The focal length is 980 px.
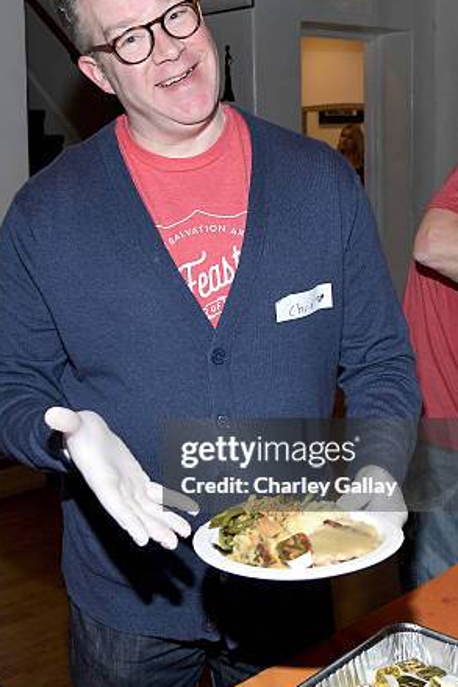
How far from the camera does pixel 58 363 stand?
1569mm

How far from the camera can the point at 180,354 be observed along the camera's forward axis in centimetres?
149

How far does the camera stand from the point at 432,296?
2.19 metres

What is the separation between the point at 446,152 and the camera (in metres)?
5.95

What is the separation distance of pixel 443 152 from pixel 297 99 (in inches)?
48.2

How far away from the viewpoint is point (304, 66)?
22.8ft

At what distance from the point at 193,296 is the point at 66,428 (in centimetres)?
41

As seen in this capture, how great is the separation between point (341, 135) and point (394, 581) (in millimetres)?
3919

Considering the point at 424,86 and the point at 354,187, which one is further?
the point at 424,86

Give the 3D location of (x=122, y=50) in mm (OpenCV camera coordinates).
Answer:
(-161, -442, 1471)

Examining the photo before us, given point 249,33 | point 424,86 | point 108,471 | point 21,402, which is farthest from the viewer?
point 424,86

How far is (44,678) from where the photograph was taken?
277 cm

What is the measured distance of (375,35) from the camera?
5.87 metres

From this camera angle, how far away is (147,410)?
1.51m

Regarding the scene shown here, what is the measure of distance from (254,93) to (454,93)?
5.06ft

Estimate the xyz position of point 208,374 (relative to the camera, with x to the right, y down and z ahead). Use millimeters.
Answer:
(-31, 47, 1490)

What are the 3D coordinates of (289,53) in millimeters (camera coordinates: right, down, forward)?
(320, -1520, 5106)

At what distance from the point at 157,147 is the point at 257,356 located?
374mm

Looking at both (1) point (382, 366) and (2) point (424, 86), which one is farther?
(2) point (424, 86)

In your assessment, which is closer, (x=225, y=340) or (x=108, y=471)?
(x=108, y=471)

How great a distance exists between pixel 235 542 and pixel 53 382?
52 cm

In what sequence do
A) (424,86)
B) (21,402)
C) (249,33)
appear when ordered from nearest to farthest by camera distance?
1. (21,402)
2. (249,33)
3. (424,86)

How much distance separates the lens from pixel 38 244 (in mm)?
1519
